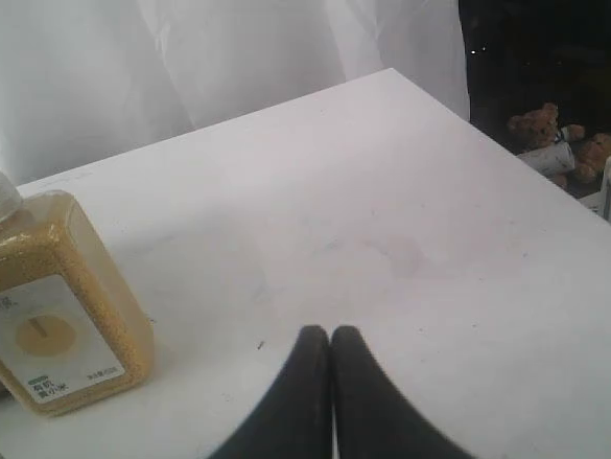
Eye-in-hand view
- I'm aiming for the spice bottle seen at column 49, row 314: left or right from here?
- left
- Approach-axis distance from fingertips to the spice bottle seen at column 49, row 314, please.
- 16.5 cm
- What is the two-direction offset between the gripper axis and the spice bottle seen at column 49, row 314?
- left: 15.6 cm; down: 7.7 cm
